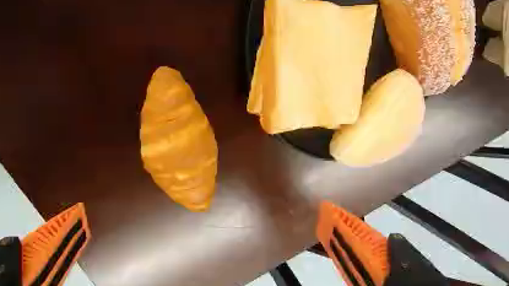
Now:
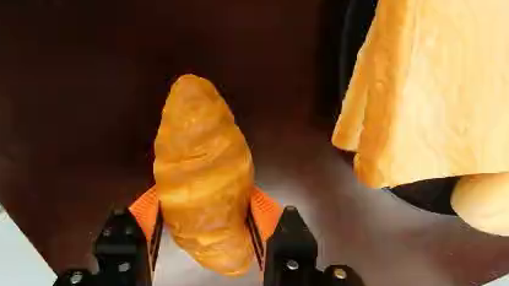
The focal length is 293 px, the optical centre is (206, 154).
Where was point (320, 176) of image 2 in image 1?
[244, 137]
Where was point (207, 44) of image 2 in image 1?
[161, 48]
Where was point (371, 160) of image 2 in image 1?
[268, 116]
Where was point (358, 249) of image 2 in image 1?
[276, 191]
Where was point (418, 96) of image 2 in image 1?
[290, 75]
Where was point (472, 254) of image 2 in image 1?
[355, 191]
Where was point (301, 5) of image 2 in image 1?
[219, 22]
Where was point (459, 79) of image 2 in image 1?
[312, 65]
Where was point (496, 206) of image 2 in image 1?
[352, 147]
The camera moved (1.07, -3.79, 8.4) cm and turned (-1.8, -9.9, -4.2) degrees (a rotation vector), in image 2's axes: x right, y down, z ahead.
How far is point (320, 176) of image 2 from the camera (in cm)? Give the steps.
In image 1: (244, 137)
Lens distortion: small
Corrected for the turn = (244, 137) rotated by (1.8, 9.9, 4.2) degrees = (299, 132)
Disparity in y = 132 - 176 = -44 px
Pixels from centre = 132 - 154 = -22 px
Depth = (focal length × move down - pixels from centre × move ahead) / disparity = (293 × (-3.79) - (-22) × 8.4) / (-44) = (-1110.47 - (-184.8)) / (-44) = -925.67 / (-44) = 21.0 cm
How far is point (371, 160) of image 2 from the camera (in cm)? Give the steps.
In image 1: (268, 116)
Lens distortion: small
Corrected for the turn = (268, 116) rotated by (1.8, 9.9, 4.2) degrees = (327, 111)
Disparity in y = 111 - 160 = -49 px
Pixels from centre = 111 - 154 = -43 px
Depth = (focal length × move down - pixels from centre × move ahead) / disparity = (293 × (-3.79) - (-43) × 8.4) / (-49) = (-1110.47 - (-361.2)) / (-49) = -749.27 / (-49) = 15.3 cm
